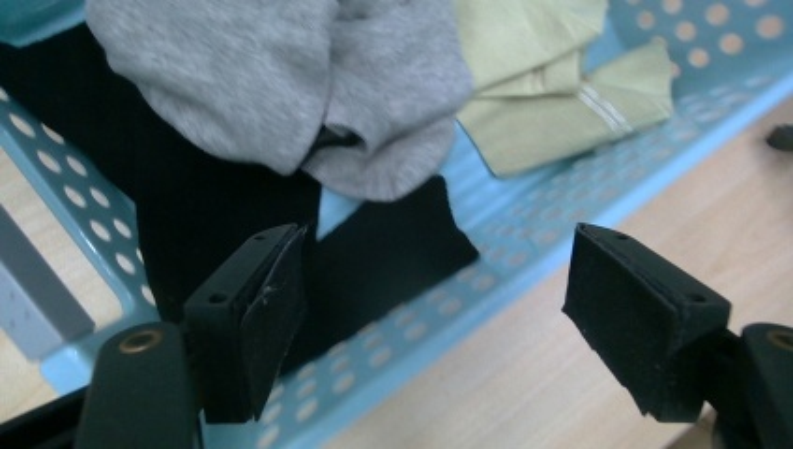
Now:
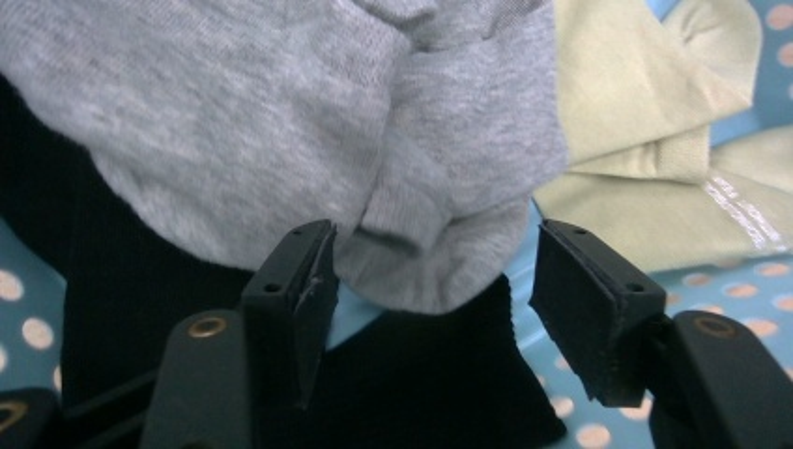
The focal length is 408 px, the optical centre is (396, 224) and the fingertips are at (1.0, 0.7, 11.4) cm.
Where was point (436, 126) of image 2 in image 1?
[372, 66]
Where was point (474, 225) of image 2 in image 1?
[410, 137]
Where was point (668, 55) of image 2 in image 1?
[540, 3]
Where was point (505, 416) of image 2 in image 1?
[443, 256]
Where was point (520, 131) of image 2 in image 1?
[433, 66]
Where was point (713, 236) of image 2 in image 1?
[584, 128]
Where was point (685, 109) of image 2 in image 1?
[555, 40]
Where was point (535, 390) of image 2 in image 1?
[462, 237]
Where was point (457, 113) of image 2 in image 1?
[385, 55]
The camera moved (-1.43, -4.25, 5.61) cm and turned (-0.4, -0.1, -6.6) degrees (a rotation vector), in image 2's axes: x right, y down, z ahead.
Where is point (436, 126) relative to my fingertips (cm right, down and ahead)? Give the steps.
Same point in image 1: (372, 66)
Lens distortion: small
Without the rotation = (372, 66) rotated by (0.4, 0.1, 6.6) degrees = (391, 61)
Disparity in y = 61 - 126 = -65 px
Pixels from centre = 61 - 224 = -163 px
Depth = (focal length · move down - pixels from centre · move ahead) / disparity = (408 · (-4.25) - (-163) · 5.61) / (-65) = (-1734 - (-914.43)) / (-65) = -819.57 / (-65) = 12.6 cm
Right of the camera = (x - centre x) · depth / focal length = (436 - 396) · 12.6 / 408 = 1.2 cm
Down from the camera = (y - centre y) · depth / focal length = (126 - 224) · 12.6 / 408 = -3.0 cm
Offset = (right, down, depth) - fingertips = (1.2, -3.0, 12.6) - (1.0, 0.7, 11.4) = (0.2, -3.7, 1.2) cm
Between the fingers? no
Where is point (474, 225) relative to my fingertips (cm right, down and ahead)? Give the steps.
Same point in image 1: (410, 137)
Lens distortion: small
Without the rotation = (410, 137) rotated by (0.4, 0.1, 6.6) degrees = (421, 136)
Disparity in y = 136 - 225 = -89 px
Pixels from centre = 136 - 224 = -88 px
Depth = (focal length · move down - pixels from centre · move ahead) / disparity = (408 · (-4.25) - (-88) · 5.61) / (-89) = (-1734 - (-493.68)) / (-89) = -1240.32 / (-89) = 13.9 cm
Right of the camera = (x - centre x) · depth / focal length = (474 - 396) · 13.9 / 408 = 2.7 cm
Down from the camera = (y - centre y) · depth / focal length = (225 - 224) · 13.9 / 408 = 0.0 cm
Offset = (right, down, depth) - fingertips = (2.7, 0.0, 13.9) - (1.0, 0.7, 11.4) = (1.7, -0.7, 2.5) cm
Between the fingers? no
